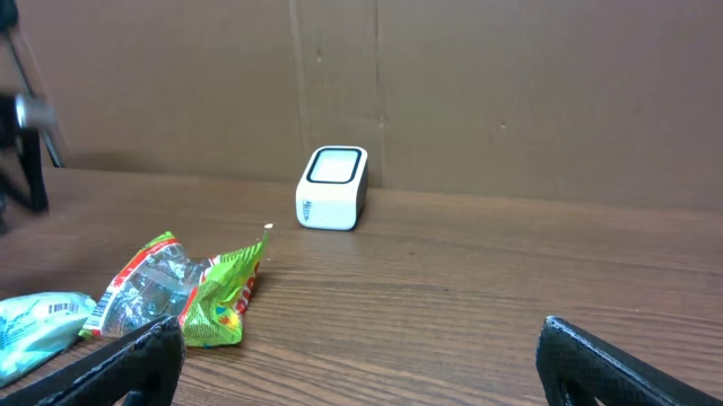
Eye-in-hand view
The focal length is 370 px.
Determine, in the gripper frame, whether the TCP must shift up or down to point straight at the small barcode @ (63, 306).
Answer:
down
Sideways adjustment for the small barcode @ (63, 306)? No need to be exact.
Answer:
28 cm left
